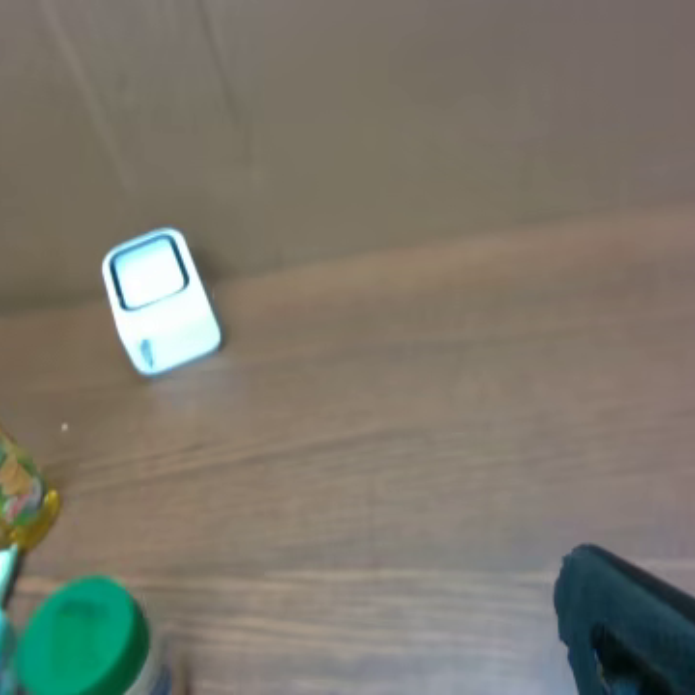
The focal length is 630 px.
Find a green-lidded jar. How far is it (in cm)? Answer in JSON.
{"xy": [91, 653], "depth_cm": 31.4}
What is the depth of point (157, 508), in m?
0.48
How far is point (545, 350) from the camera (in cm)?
49.2
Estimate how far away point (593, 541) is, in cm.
36.6
